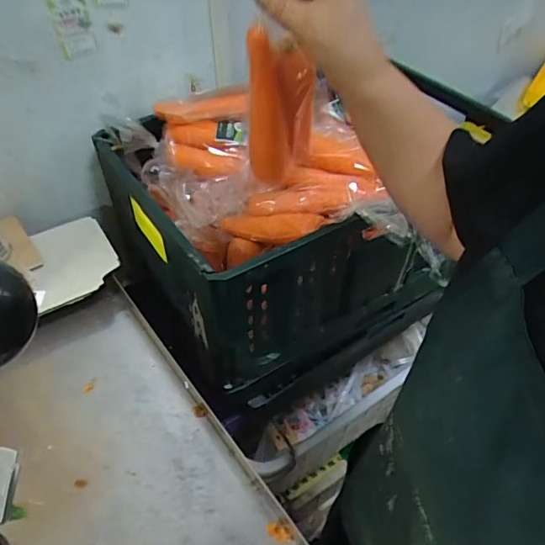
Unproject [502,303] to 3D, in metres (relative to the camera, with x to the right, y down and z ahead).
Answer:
(0.130, 0.017, 0.265)

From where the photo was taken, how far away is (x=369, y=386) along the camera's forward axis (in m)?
1.166

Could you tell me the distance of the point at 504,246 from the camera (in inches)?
10.73

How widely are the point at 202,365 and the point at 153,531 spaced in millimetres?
273

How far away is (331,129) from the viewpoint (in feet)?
2.332

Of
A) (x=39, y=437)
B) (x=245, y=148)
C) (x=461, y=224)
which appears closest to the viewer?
(x=461, y=224)

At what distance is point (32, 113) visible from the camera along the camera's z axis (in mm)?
658

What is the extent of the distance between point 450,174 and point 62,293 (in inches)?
20.00

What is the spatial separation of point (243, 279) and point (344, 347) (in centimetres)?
33.8

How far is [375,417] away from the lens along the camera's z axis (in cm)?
112.0

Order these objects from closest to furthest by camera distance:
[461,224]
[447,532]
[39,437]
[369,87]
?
1. [447,532]
2. [369,87]
3. [461,224]
4. [39,437]

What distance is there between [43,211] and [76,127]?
0.158 metres

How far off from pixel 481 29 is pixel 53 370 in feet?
4.857

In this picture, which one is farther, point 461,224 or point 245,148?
point 245,148

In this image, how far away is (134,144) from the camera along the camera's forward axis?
2.375 feet

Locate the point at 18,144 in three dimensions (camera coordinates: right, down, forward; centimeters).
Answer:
(-36.7, -18.6, 68.0)

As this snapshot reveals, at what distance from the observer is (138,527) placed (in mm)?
482

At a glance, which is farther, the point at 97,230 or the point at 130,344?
the point at 97,230

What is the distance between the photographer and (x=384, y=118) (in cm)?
41.4

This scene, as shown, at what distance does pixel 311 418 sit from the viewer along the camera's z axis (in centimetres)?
116.8

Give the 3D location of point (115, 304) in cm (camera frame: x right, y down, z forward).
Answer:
(-23.1, 4.6, 69.1)

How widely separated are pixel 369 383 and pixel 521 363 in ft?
3.147

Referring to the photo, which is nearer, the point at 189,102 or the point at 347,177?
the point at 347,177
